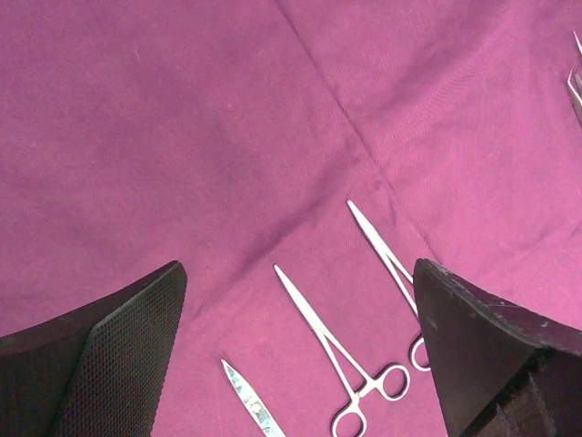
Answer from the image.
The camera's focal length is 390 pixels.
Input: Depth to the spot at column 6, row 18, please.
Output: 19.3cm from the camera.
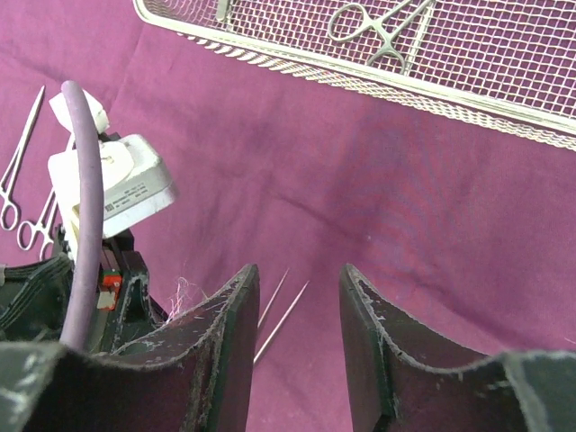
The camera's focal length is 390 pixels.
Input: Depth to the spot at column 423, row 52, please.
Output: 24.4cm from the camera.
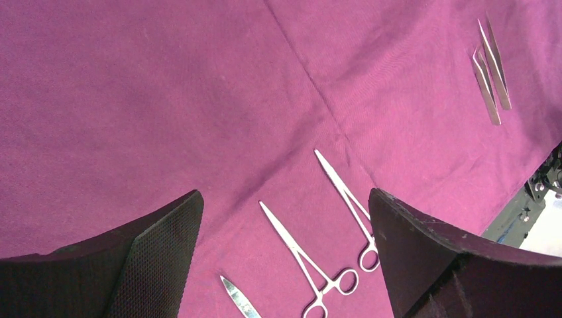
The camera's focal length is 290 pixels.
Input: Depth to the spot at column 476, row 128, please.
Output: 36.4cm from the camera.
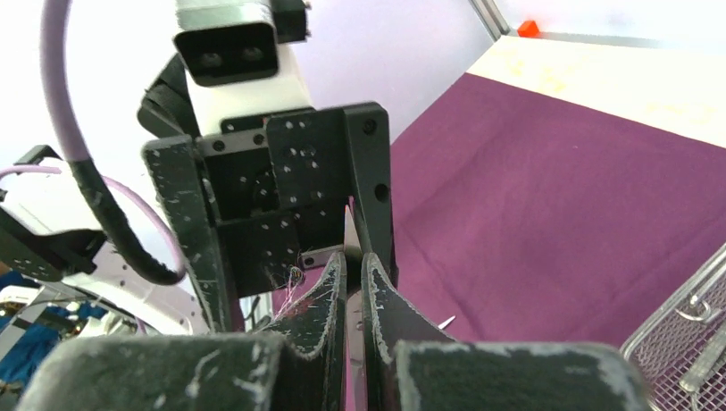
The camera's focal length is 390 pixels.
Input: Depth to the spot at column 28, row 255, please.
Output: 38.7cm from the camera.
